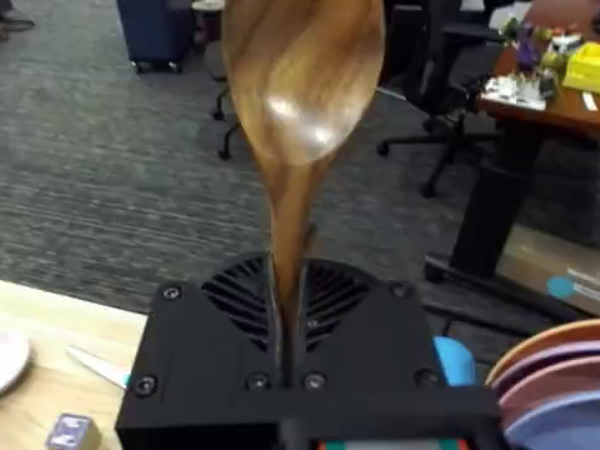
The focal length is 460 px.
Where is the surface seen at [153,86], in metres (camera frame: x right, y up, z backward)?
(-1.091, 1.027, -3.339)

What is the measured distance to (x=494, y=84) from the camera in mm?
1312

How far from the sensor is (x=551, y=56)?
1.34m

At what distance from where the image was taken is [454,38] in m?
1.87

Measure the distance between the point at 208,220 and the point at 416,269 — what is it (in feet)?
3.13

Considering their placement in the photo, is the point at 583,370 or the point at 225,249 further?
the point at 225,249

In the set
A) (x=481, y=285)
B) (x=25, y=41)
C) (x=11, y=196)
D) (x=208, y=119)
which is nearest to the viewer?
(x=481, y=285)

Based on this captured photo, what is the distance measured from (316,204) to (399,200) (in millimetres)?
413

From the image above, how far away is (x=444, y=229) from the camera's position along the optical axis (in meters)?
2.12

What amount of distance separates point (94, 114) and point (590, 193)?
118.06 inches

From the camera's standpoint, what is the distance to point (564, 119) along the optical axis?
120.7 centimetres

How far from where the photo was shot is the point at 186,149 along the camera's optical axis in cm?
262.2

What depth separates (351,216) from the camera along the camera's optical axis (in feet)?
7.16

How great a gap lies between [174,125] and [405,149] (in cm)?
143.3

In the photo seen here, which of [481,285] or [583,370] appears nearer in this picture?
[583,370]

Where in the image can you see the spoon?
(299, 93)

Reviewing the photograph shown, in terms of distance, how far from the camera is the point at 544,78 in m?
1.24

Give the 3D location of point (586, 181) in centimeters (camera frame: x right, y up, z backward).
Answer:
(157.7, 23.9, -258.0)
